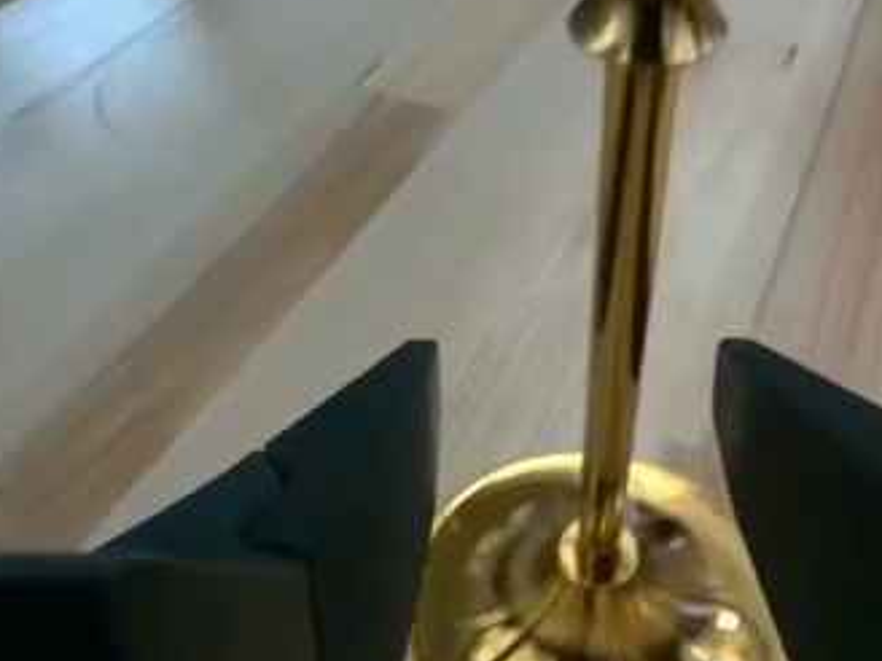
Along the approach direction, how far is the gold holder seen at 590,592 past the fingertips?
0.3 inches
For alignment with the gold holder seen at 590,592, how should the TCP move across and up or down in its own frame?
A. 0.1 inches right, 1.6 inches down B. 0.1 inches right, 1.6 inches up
A
